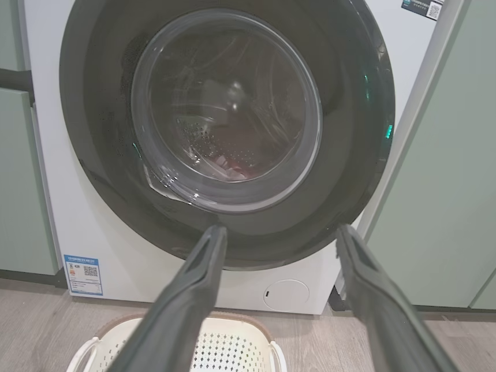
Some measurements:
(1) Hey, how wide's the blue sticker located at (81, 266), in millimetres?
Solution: 73 millimetres
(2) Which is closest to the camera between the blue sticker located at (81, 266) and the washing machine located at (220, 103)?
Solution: The washing machine
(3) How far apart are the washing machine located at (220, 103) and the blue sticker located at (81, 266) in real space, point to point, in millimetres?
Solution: 455 millimetres
